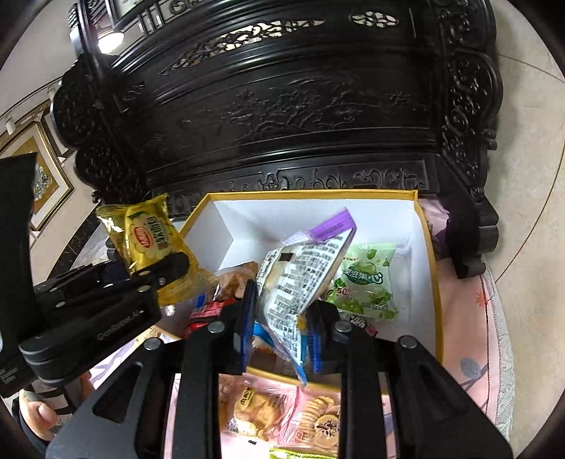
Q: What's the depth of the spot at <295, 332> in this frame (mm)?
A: 93 millimeters
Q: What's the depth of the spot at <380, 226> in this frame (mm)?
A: 293 millimeters
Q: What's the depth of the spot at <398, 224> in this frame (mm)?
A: 279 millimeters
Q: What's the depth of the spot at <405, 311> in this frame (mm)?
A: 244 millimeters
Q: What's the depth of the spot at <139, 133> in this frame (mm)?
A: 357 millimeters
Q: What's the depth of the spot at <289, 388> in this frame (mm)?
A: 218 millimeters
